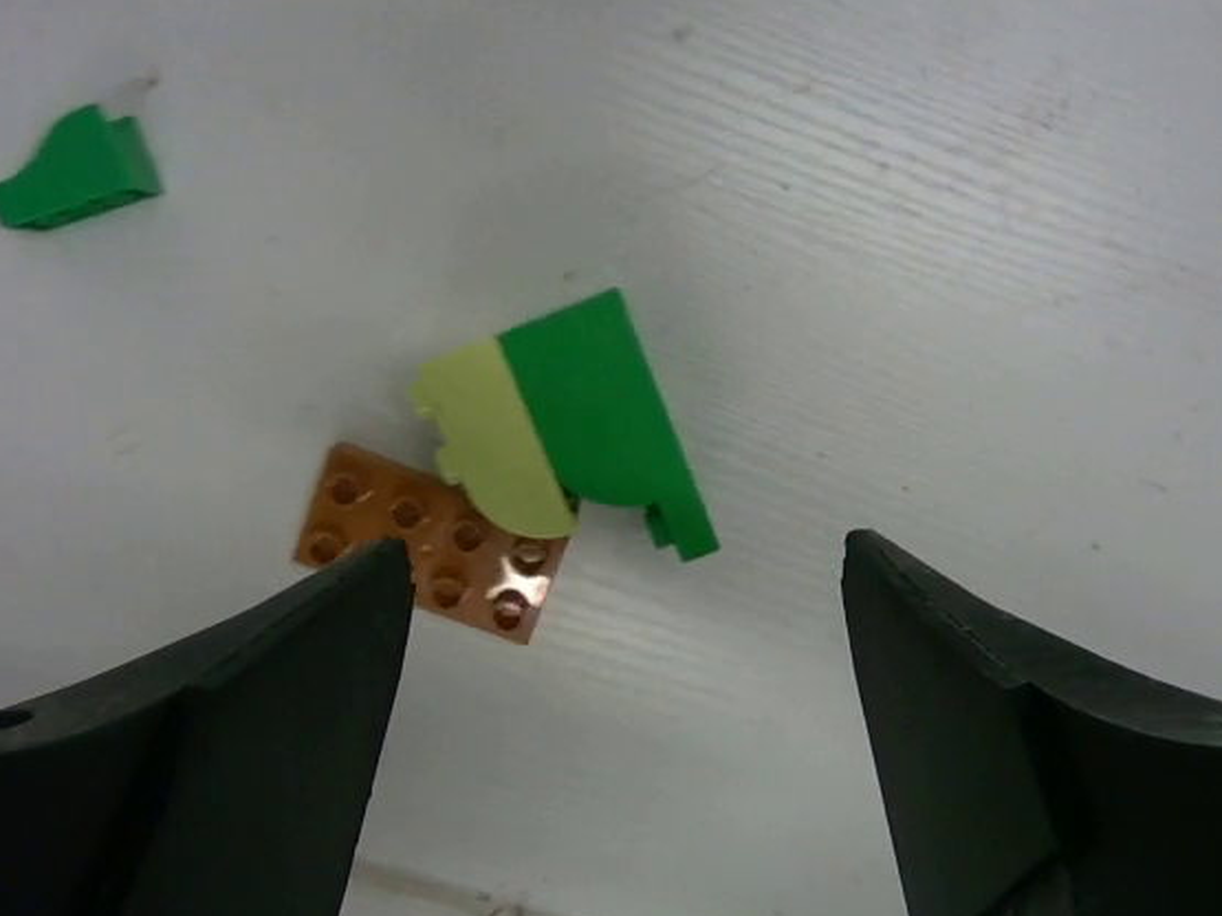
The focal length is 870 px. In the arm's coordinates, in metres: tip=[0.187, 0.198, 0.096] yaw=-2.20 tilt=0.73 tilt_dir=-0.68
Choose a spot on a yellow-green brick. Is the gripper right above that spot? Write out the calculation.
Yellow-green brick: pixel (487, 445)
Going straight down, the gripper lands at: (624, 496)
Gap right in the image ~ -0.030 m
Gap up in the image ~ 0.012 m
Image right, in the arm's axes = (cos(yaw), sin(yaw)) = (cos(-2.20), sin(-2.20)) = (-0.589, -0.808)
Image up, in the arm's axes = (-sin(yaw), cos(yaw)) = (0.808, -0.589)
Move = gap right * image right + gap up * image up = -0.030 * (-0.589, -0.808) + 0.012 * (0.808, -0.589) = (0.027, 0.017) m
New position = tip + move = (0.187, 0.198) + (0.027, 0.017) = (0.214, 0.215) m
Length of the move = sqrt(0.027**2 + 0.017**2) = 0.032 m
Lined up (within 0.02 m)? 0.032 >= 0.02, so no
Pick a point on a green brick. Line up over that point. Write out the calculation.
Green brick: pixel (611, 423)
Going straight down, the gripper lands at: (624, 496)
Gap right in the image ~ -0.002 m
Gap up in the image ~ 0.016 m
Image right, in the arm's axes = (cos(yaw), sin(yaw)) = (cos(-2.20), sin(-2.20)) = (-0.589, -0.808)
Image up, in the arm's axes = (-sin(yaw), cos(yaw)) = (0.808, -0.589)
Move = gap right * image right + gap up * image up = -0.002 * (-0.589, -0.808) + 0.016 * (0.808, -0.589) = (0.014, -0.008) m
New position = tip + move = (0.187, 0.198) + (0.014, -0.008) = (0.201, 0.190) m
Length of the move = sqrt(0.014**2 + (-0.008)**2) = 0.016 m
Lined up to begin with (within 0.02 m)? 0.016 < 0.02, so yes
